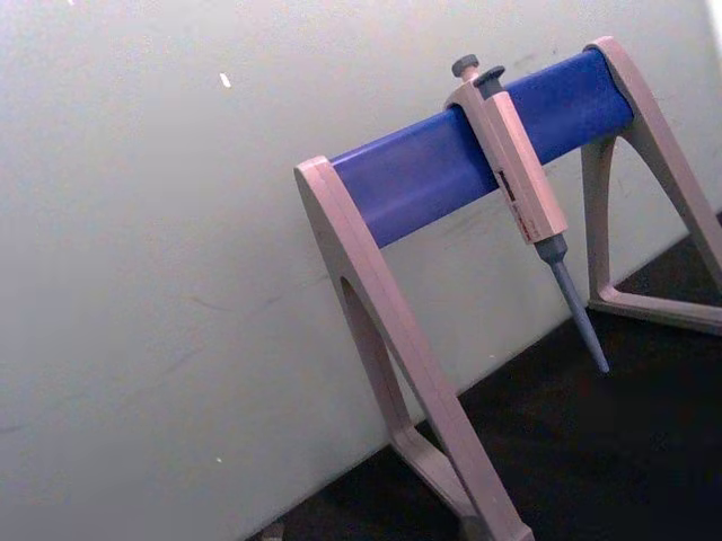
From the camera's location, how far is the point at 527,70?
41.7 centimetres

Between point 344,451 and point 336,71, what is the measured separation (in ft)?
1.18

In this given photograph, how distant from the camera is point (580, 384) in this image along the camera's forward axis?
0.34m

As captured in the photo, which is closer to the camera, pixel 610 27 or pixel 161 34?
pixel 161 34

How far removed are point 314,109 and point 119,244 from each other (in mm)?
187

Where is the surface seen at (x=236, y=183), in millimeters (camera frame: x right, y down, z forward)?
(-103, -65, 360)

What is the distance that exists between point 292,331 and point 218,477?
15.6cm

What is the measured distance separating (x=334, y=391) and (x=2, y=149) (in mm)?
326

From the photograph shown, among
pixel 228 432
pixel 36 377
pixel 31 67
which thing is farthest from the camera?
pixel 228 432

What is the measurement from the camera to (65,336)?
345mm

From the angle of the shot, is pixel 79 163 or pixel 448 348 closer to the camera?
pixel 79 163

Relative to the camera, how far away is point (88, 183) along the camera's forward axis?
326 mm

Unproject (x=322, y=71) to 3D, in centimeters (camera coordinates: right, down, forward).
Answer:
(-3.3, -15.6, 36.0)

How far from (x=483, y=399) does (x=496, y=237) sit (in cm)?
16.2

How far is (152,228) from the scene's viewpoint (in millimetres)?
347

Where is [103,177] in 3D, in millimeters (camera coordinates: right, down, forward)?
(-193, -64, 328)

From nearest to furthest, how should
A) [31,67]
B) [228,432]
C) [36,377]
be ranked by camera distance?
[31,67] → [36,377] → [228,432]

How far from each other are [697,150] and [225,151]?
518mm

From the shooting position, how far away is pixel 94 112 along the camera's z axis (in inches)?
12.45

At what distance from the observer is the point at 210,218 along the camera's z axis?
36.0 centimetres

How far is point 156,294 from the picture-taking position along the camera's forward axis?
36.0cm

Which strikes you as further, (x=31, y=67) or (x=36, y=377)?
(x=36, y=377)

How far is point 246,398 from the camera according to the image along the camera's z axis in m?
0.41
